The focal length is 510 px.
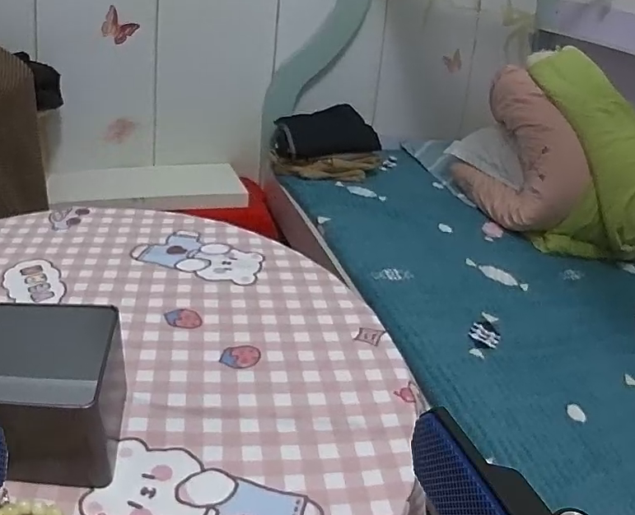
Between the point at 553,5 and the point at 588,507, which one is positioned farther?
the point at 553,5

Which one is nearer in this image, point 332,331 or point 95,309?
point 95,309

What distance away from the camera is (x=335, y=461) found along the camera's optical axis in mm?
305

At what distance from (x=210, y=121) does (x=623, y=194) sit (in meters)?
1.364

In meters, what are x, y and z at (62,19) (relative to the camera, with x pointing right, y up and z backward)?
(-0.781, 0.793, -1.369)

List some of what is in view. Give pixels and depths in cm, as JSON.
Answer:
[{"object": "blue cover", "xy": [542, 335], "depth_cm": 100.0}]

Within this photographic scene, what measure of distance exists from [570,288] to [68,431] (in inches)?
49.54

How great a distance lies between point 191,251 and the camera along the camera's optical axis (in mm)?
525

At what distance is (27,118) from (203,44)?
686 millimetres

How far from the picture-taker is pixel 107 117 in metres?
1.579

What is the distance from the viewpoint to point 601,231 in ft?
4.360

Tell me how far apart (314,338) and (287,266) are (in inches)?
4.74

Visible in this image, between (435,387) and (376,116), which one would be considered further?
(376,116)

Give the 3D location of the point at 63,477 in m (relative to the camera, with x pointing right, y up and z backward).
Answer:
(-0.141, -0.128, -0.246)

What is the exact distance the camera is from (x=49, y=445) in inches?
9.13

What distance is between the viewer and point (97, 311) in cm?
30.2

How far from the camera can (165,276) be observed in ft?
1.553

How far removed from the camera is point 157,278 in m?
0.468
